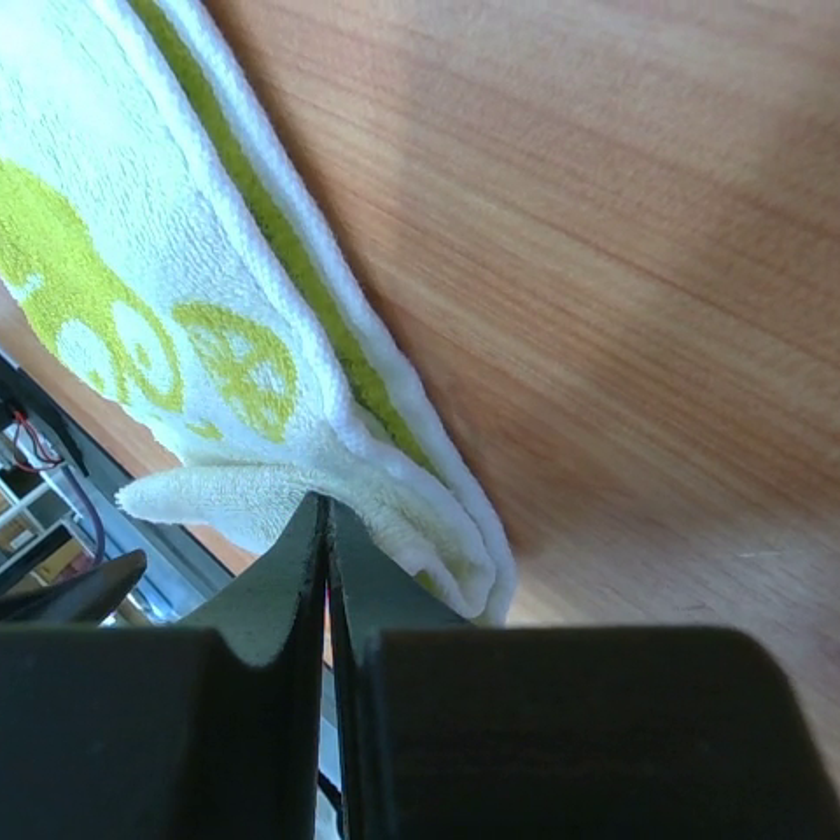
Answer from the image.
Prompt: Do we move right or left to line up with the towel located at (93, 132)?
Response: left

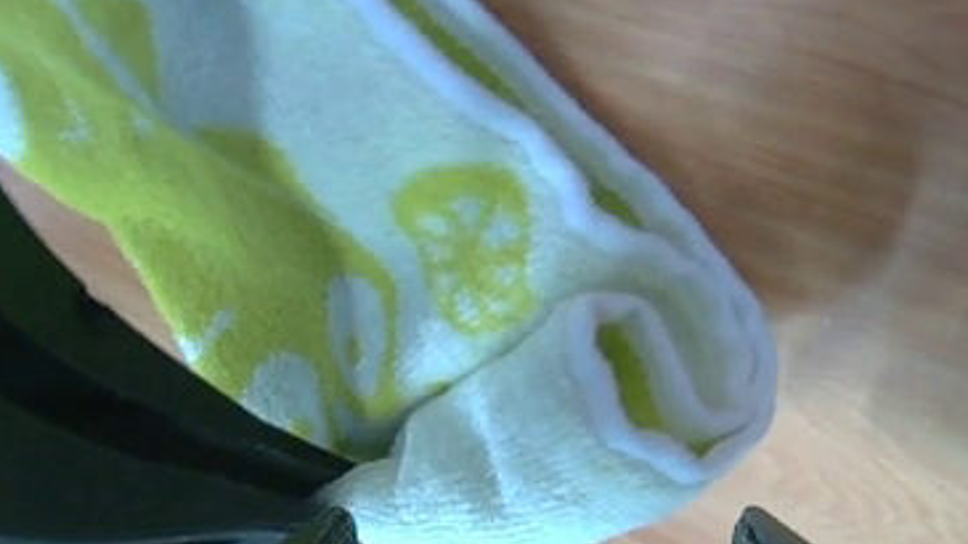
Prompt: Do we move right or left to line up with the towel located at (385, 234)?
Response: left

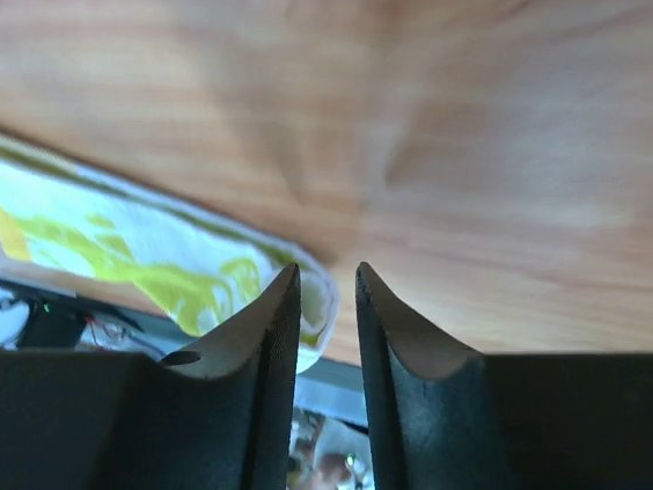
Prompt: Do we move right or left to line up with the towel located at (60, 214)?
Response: left

